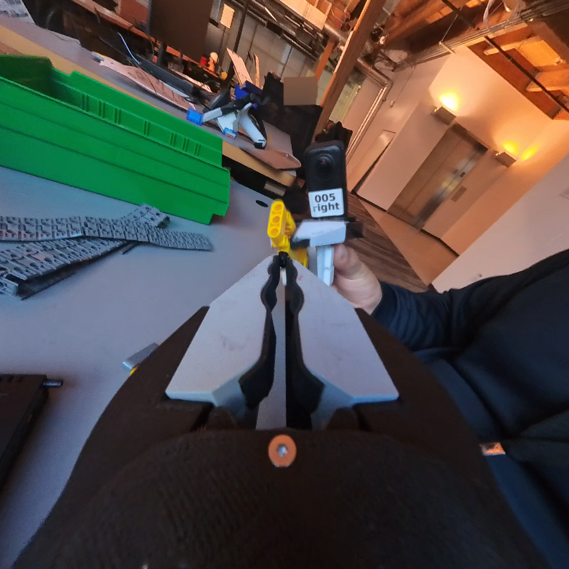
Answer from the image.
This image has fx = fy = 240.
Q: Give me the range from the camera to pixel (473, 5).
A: 11.2 ft.
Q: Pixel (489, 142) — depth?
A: 14.4 ft.
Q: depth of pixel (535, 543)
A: 0.5 ft.
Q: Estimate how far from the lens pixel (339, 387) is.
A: 0.2 ft.
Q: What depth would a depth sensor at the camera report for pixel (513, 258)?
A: 7.4 ft.
